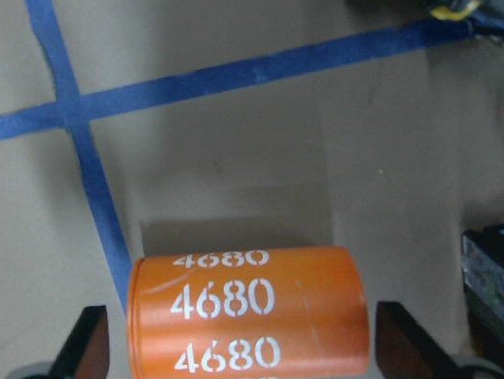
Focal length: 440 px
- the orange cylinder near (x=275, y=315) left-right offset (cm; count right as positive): 1.1
